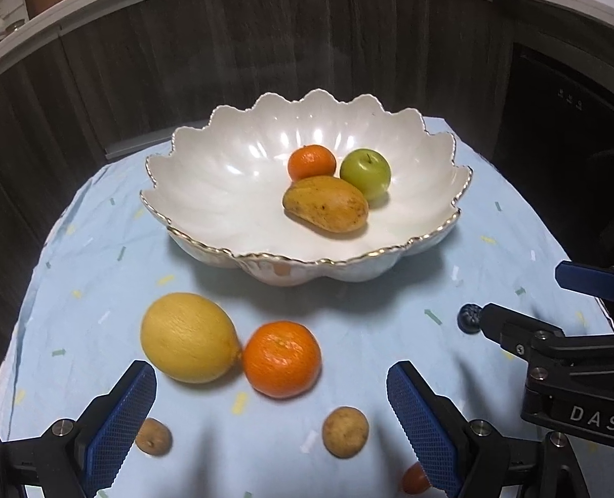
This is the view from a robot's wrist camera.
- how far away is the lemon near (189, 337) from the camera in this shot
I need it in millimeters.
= 153
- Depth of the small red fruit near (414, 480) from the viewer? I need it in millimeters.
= 123
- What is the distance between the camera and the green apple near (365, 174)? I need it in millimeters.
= 265
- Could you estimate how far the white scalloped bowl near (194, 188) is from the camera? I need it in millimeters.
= 288
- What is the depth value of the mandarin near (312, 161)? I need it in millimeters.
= 279
